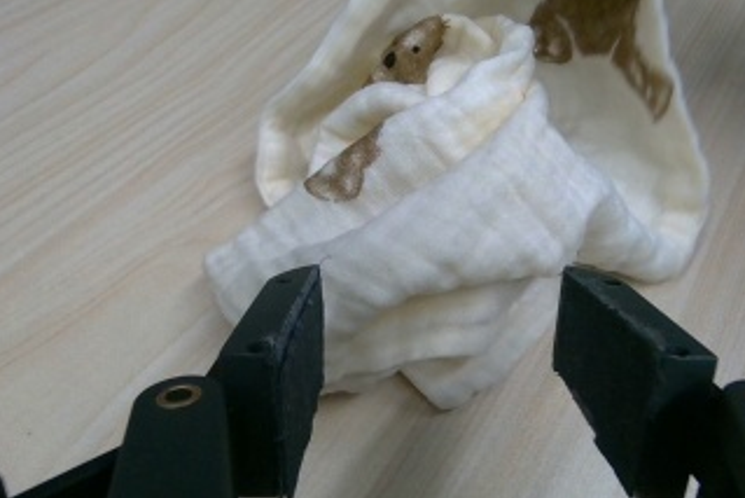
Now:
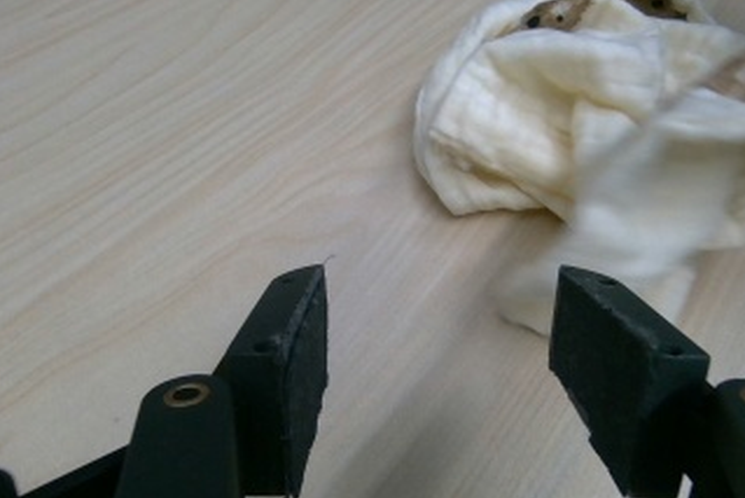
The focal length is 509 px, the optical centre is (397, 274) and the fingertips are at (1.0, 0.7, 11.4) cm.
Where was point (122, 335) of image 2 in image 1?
[36, 347]
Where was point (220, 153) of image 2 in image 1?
[142, 156]
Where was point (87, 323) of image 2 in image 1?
out of view
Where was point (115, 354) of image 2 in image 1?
[28, 367]
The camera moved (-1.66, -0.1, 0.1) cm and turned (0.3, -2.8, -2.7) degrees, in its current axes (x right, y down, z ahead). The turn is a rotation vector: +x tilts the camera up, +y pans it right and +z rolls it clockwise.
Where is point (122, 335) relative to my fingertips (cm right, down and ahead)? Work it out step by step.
Match in image 1: (36, 347)
Lens distortion: small
Without the rotation = (36, 347) rotated by (-0.3, 2.8, 2.7) degrees = (69, 331)
Shift in x = 69 - 122 = -53 px
Pixels from centre = 69 - 397 = -328 px
Depth = (focal length · move right - pixels from centre · move ahead) / shift = (509 · (-1.66) - (-328) · 0.1) / (-53) = (-844.94 - (-32.8)) / (-53) = -812.14 / (-53) = 15.3 cm
Right of the camera = (x - centre x) · depth / focal length = (122 - 397) · 15.3 / 509 = -8.3 cm
Down from the camera = (y - centre y) · depth / focal length = (335 - 274) · 15.3 / 509 = 1.8 cm
Offset = (right, down, depth) - fingertips = (-8.3, 1.8, 15.3) - (1.0, 0.7, 11.4) = (-9.3, 1.1, 3.9) cm
Between the fingers? no
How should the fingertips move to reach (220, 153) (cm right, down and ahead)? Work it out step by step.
Match in image 1: (142, 156)
Lens distortion: small
Without the rotation = (142, 156) rotated by (-0.3, 2.8, 2.7) degrees = (178, 150)
Shift in x = 178 - 220 = -42 px
Pixels from centre = 178 - 397 = -219 px
Depth = (focal length · move right - pixels from centre · move ahead) / shift = (509 · (-1.66) - (-219) · 0.1) / (-42) = (-844.94 - (-21.9)) / (-42) = -823.04 / (-42) = 19.6 cm
Right of the camera = (x - centre x) · depth / focal length = (220 - 397) · 19.6 / 509 = -6.8 cm
Down from the camera = (y - centre y) · depth / focal length = (153 - 274) · 19.6 / 509 = -4.7 cm
Offset = (right, down, depth) - fingertips = (-6.8, -4.7, 19.6) - (1.0, 0.7, 11.4) = (-7.8, -5.4, 8.2) cm
Between the fingers? no
